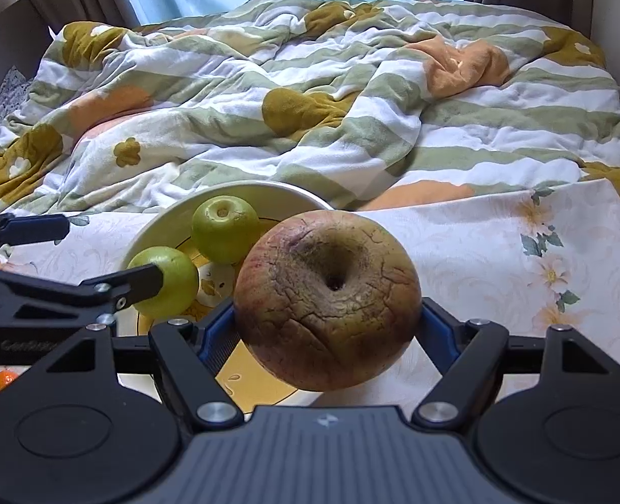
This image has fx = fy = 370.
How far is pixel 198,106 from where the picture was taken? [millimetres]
Around 696 millimetres.
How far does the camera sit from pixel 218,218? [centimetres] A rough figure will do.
26 centimetres, roughly.
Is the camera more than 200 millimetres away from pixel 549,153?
Yes.
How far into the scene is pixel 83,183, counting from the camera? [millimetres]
Approximately 665 millimetres.
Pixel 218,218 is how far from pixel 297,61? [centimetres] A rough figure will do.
Somewhere around 70 centimetres.
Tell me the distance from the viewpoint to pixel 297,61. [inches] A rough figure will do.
About 32 inches from the camera.
